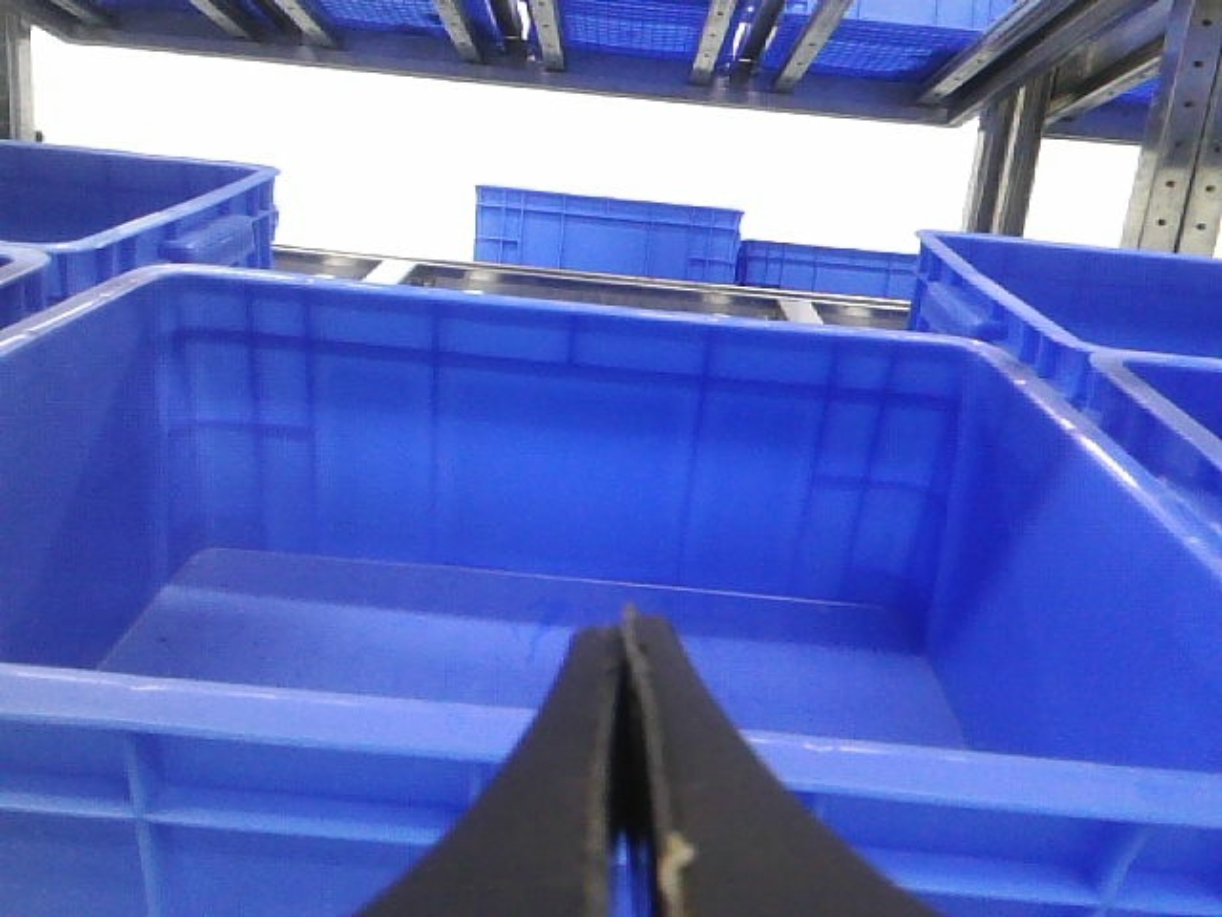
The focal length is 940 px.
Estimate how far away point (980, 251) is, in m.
0.774
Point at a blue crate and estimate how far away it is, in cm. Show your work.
Pixel: (524, 228)
Endpoints: (476, 222), (737, 247)
Apparent span = sqrt((737 - 476)**2 + (247 - 222)**2) = 262 px
Physical span ~ 42.3 cm
Distance from the camera = focal length * physical span / apparent span = 940 * 42.3 / 262 = 151.8 cm
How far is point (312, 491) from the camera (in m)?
0.510
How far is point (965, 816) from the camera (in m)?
0.195
